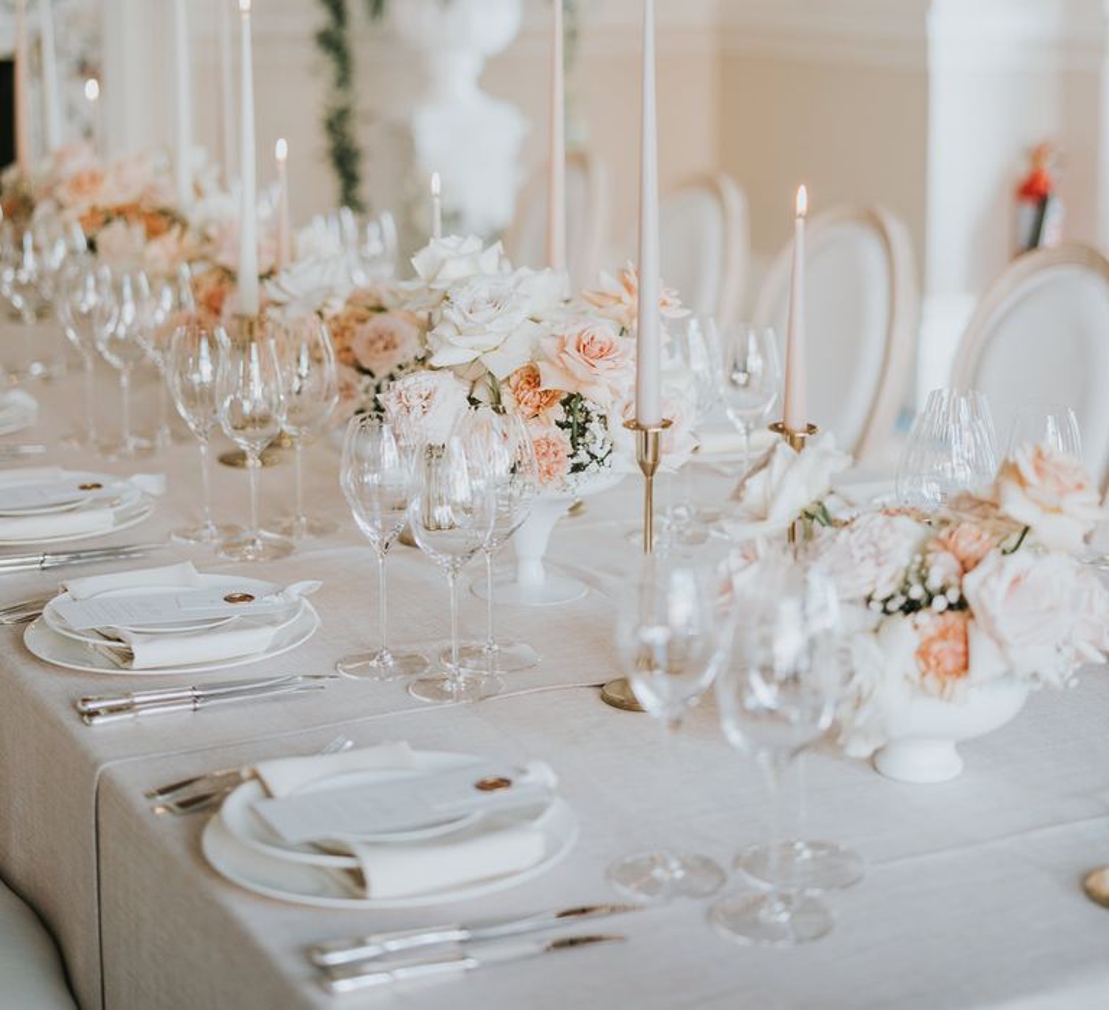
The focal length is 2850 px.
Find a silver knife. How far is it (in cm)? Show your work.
Position in the image: (455, 934)
Opposite edges: (308, 957), (640, 905)
Size in the image = √((640 − 308)² + (957 − 905)²) = 336 px
True size ≈ 22.0 cm
Distance from the camera = focal length × true size ÷ size in the image = 2850 × 22.0 ÷ 336 = 186.6 cm
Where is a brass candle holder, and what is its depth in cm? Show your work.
Position in the image: (647, 468)
Opposite edges: (621, 707), (653, 424)
Size in the image = √((653 − 621)² + (707 − 424)²) = 285 px
True size ≈ 23.0 cm
Distance from the camera = focal length × true size ÷ size in the image = 2850 × 23.0 ÷ 285 = 230.0 cm
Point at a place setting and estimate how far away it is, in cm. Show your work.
Position in the image: (171, 621)
Opposite edges: (26, 629), (318, 615)
Size in the image = √((318 − 26)² + (629 − 615)²) = 292 px
True size ≈ 25.2 cm
Distance from the camera = focal length × true size ÷ size in the image = 2850 × 25.2 ÷ 292 = 246.0 cm
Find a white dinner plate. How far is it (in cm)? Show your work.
Position in the image: (342, 893)
Opposite edges: (215, 870), (565, 856)
Size in the image = √((565 − 215)² + (870 − 856)²) = 350 px
True size ≈ 24.1 cm
Distance from the camera = focal length × true size ÷ size in the image = 2850 × 24.1 ÷ 350 = 196.2 cm
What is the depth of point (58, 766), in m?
2.27
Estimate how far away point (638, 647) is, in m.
1.97
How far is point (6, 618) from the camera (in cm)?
252.7
